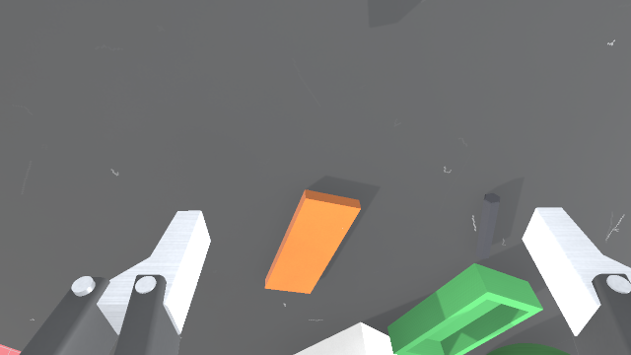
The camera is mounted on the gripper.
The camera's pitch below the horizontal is 48 degrees.
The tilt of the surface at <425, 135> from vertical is 90 degrees.
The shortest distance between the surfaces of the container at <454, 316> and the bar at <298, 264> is 7.2 cm.
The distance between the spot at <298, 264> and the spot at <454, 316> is 9.3 cm.
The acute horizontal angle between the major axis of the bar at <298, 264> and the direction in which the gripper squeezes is 69 degrees.
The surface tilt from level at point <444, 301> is 90 degrees.
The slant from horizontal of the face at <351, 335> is 90 degrees.
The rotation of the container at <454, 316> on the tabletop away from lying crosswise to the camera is 60 degrees.
